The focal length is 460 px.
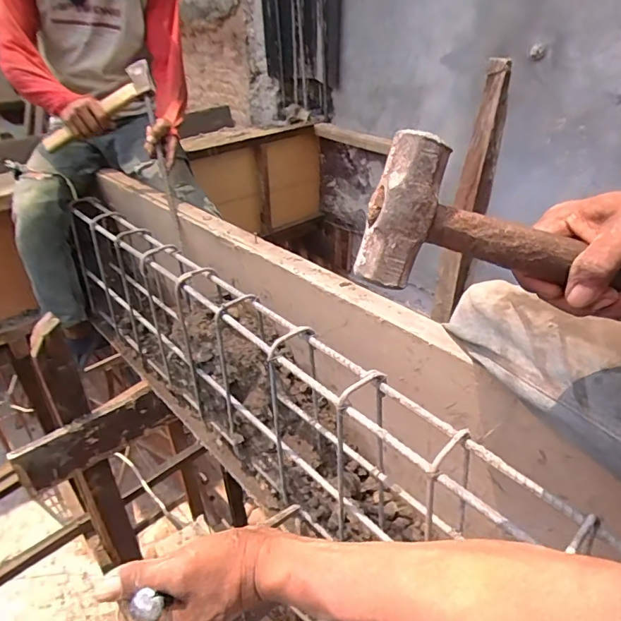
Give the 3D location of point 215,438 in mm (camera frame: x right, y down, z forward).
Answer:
(-199, 269, 968)

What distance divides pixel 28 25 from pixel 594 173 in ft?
4.800

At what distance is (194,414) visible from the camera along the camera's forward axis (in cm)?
102.5

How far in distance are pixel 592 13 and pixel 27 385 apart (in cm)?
237.4

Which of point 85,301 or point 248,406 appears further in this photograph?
point 85,301

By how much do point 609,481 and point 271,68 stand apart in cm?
190.4

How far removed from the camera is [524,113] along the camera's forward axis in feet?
3.749

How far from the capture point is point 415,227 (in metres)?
0.297

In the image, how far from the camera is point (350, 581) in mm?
291

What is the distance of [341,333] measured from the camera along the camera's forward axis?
2.488ft

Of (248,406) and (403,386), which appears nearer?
(403,386)

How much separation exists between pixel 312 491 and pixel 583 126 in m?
1.073

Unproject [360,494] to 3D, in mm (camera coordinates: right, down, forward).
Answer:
(87, 323, 810)

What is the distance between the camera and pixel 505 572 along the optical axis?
25.5 cm

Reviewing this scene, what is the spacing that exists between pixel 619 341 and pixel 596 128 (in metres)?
0.915

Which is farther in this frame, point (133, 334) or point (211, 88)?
point (211, 88)

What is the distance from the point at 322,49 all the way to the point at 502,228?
5.255ft

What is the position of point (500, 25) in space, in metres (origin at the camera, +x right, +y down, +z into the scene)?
(0.495, -0.743, 1.200)

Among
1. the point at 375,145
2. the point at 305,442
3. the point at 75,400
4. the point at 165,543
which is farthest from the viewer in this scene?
the point at 375,145

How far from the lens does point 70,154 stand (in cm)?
119.9

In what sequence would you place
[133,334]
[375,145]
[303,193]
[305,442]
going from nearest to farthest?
1. [305,442]
2. [133,334]
3. [375,145]
4. [303,193]

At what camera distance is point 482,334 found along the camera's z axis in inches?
22.52

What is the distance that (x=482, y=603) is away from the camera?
0.245 metres
